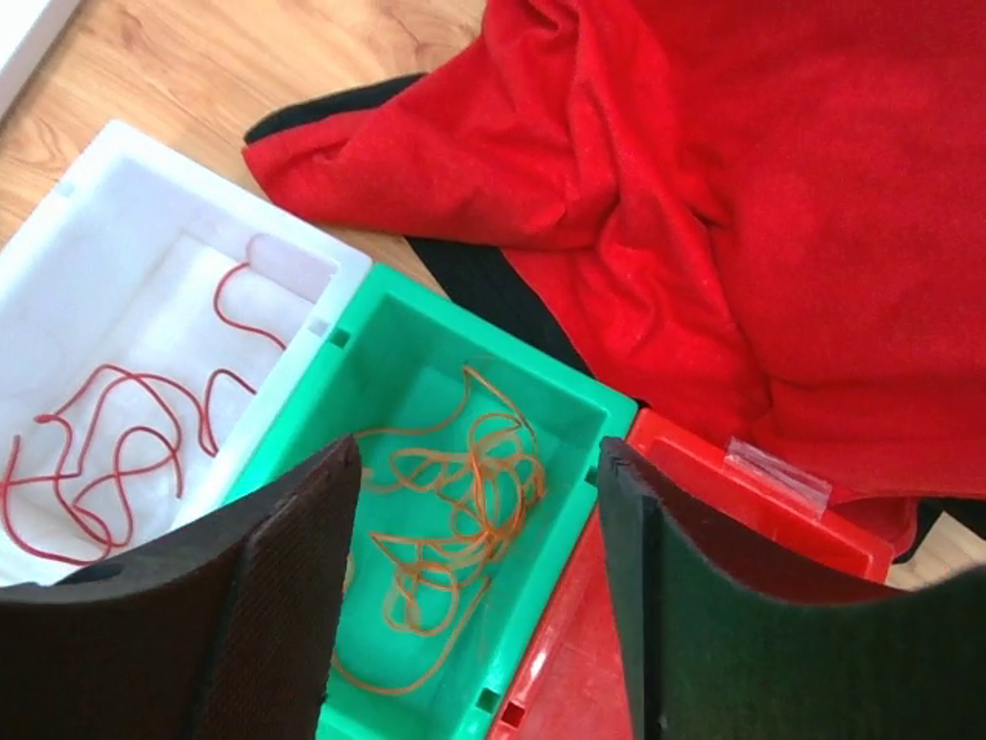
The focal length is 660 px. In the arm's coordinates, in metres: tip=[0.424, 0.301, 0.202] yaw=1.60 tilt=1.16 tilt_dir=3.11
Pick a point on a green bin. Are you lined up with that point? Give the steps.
Green bin: at (507, 339)
Where the gripper would land if lowered vertically: (444, 509)
Error right in the image ≈ 0.020 m
Error up in the image ≈ 0.061 m
Image right, in the arm's axes = (cos(yaw), sin(yaw)) = (cos(1.60), sin(1.60)) = (-0.029, 1.000)
Image up, in the arm's axes = (-sin(yaw), cos(yaw)) = (-1.000, -0.029)
Move = error right · image right + error up · image up = 0.020 · (-0.029, 1.000) + 0.061 · (-1.000, -0.029) = (-0.062, 0.018) m
Target = tip + move = (0.424, 0.301) + (-0.062, 0.018) = (0.362, 0.319) m
Length of the move = √((-0.062)² + 0.018²) = 0.065 m
Lined up (within 0.02 m)? 0.065 ≥ 0.02, so no
